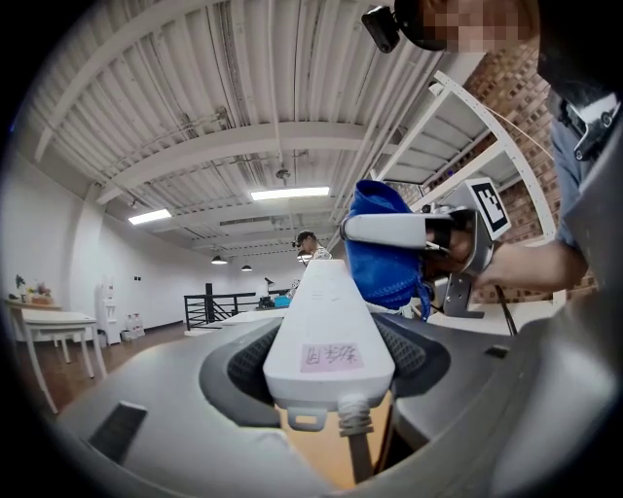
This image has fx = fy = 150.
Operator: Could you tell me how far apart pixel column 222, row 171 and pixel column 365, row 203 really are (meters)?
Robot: 2.644
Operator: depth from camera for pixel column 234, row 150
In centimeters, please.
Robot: 136.3
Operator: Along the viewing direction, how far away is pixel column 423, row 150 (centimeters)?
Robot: 81.6
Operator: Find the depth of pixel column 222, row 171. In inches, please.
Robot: 76.0
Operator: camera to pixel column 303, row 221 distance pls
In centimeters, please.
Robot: 377.8
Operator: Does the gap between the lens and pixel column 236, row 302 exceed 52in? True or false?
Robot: true
